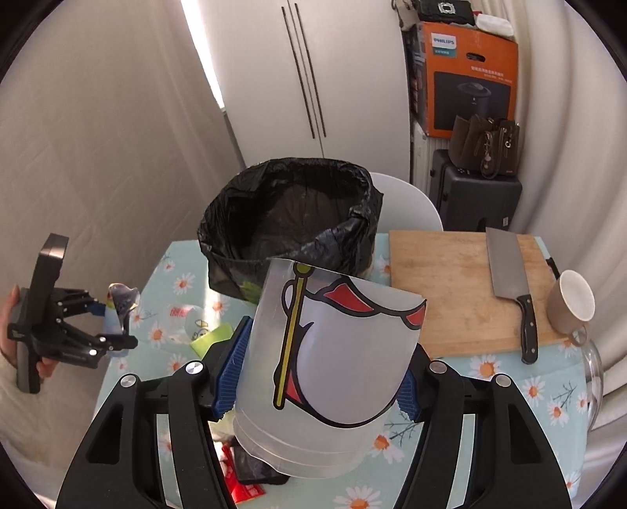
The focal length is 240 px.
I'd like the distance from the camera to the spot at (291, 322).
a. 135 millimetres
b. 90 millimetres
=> b
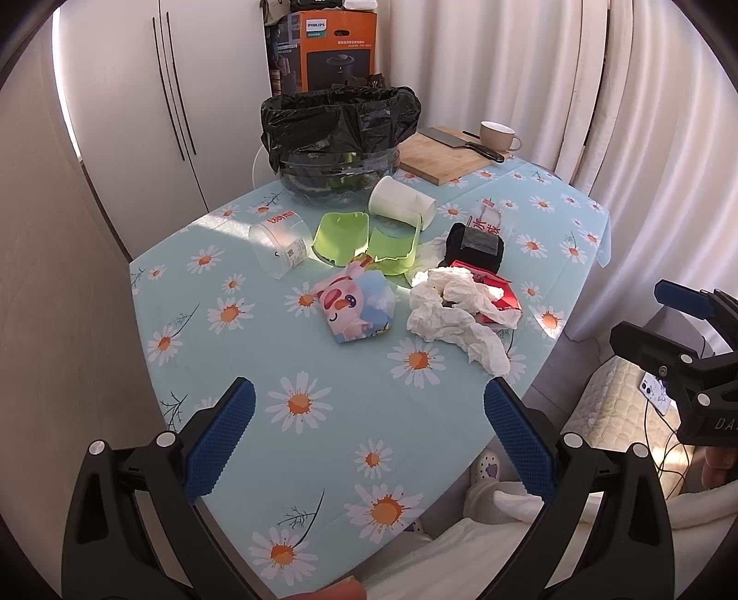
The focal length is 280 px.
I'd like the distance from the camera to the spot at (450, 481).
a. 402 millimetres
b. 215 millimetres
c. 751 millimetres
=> b
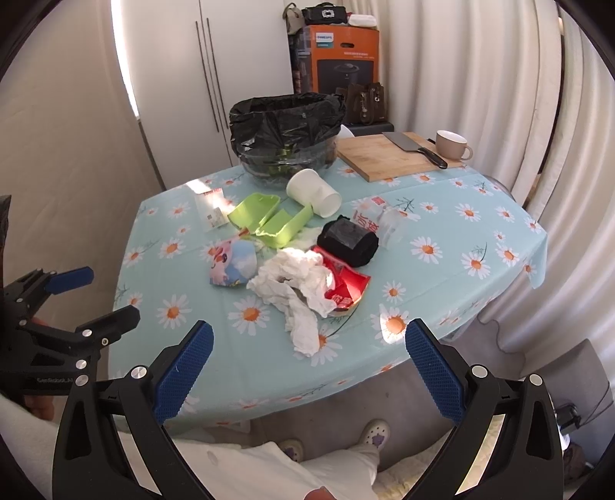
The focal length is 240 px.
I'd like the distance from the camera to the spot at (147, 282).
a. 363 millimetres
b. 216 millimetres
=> a
